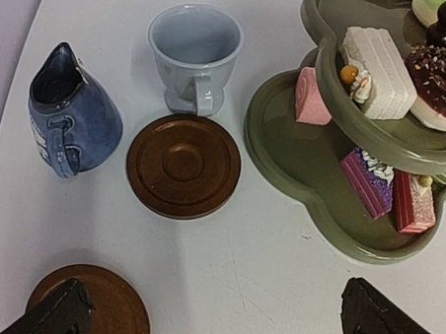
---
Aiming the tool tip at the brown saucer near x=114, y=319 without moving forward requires eight centimetres left and fifteen centimetres down.
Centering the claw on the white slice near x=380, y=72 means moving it ten centimetres right and four centimetres up.
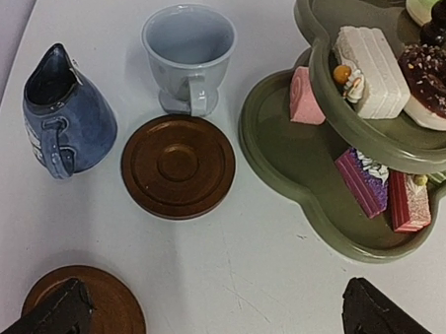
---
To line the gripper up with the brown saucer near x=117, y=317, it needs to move eight centimetres left.
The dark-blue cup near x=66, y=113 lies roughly twenty-two centimetres from the fingertips.
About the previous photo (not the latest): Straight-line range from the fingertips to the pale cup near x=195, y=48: twenty-eight centimetres.
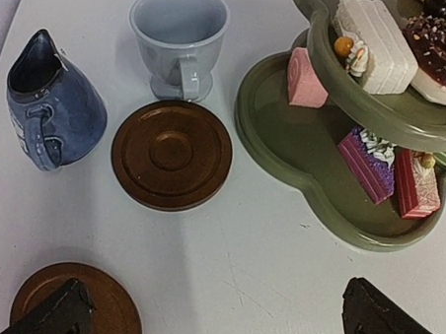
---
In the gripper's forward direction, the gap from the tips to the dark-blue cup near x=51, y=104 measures seventeen centimetres.
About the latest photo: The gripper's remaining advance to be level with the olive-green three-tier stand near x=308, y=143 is twenty-two centimetres.
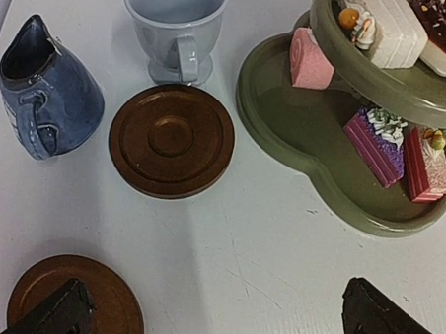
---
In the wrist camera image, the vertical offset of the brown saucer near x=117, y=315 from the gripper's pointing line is thirteen centimetres down.
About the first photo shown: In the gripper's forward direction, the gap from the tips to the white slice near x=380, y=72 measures thirteen centimetres.
